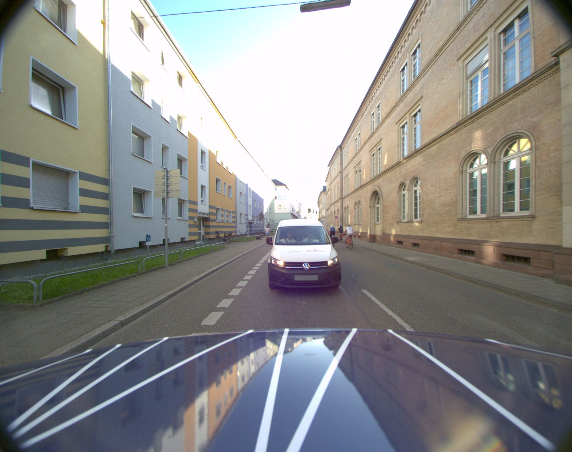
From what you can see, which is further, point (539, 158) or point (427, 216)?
point (427, 216)

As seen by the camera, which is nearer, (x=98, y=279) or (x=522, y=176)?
(x=98, y=279)

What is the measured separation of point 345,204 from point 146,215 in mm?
25468

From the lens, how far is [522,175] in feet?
21.6

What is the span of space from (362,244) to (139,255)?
16362 millimetres

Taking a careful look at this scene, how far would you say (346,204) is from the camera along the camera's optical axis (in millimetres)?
29029

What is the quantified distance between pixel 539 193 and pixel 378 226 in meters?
12.8

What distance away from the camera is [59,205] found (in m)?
6.40

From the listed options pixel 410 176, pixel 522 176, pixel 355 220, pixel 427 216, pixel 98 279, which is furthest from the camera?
pixel 355 220

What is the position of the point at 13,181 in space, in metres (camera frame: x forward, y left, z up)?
(5.11, 6.96, 1.18)

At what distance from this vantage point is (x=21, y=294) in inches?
173

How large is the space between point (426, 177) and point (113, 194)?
14.9 meters

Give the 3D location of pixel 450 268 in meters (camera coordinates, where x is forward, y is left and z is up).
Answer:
(7.73, -6.30, -1.56)

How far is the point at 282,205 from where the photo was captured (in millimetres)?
66269

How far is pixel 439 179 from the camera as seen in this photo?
9.93 metres

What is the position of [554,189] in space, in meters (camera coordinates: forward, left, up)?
(5.50, -7.33, 1.05)

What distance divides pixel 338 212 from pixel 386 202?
17846 millimetres

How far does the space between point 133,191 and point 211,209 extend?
7.79m

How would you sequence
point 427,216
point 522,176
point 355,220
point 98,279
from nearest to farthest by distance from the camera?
point 98,279 < point 522,176 < point 427,216 < point 355,220

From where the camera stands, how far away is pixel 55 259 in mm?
6288

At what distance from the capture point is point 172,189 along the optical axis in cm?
703

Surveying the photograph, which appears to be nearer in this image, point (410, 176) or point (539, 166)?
point (539, 166)

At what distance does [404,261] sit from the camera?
31.4 ft
